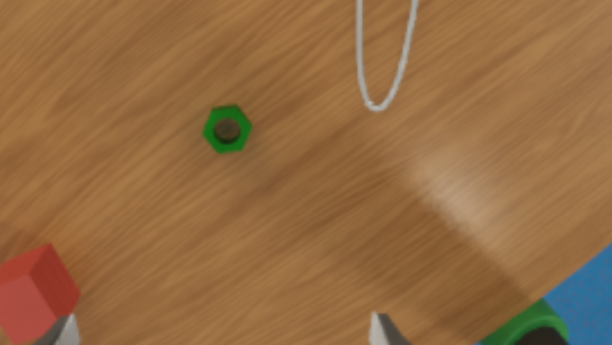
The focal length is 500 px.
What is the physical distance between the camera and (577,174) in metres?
0.430

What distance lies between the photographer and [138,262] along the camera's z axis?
404mm

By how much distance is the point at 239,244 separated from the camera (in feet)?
1.344

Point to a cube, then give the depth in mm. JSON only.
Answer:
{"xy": [30, 294], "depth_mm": 341}

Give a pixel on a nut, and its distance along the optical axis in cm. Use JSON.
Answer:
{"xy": [217, 138], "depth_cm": 36.7}

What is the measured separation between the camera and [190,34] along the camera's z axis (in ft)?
1.155

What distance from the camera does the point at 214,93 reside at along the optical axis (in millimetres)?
368

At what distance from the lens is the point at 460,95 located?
1.287 feet

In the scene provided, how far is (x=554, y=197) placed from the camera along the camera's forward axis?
43.4cm
